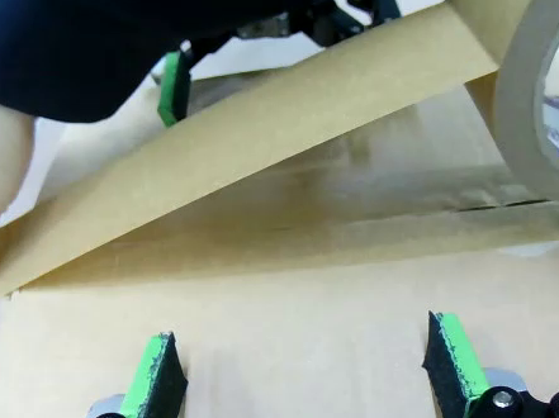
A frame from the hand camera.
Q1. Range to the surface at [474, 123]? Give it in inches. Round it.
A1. 15

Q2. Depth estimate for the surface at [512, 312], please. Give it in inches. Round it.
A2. 10

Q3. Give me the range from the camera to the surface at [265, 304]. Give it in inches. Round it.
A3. 11

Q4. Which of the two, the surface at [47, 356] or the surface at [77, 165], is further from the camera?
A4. surface at [77, 165]

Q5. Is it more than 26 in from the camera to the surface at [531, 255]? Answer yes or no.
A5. no

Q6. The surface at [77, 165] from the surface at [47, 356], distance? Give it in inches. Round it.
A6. 7

